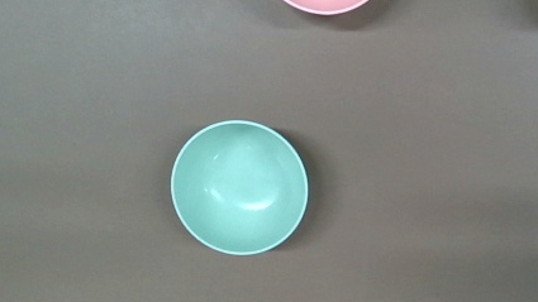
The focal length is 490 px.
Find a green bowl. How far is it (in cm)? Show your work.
Location: (238, 183)
Edges: (171, 187), (306, 187)
Size in pixels = 306 - 171 = 135 px
Actual size ≈ 13.4 cm
Distance from the camera = focal length × actual size / size in pixels = 490 × 13.4 / 135 = 48.6 cm
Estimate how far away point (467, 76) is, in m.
0.510
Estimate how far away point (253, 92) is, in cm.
52.0
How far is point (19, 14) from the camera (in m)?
0.515
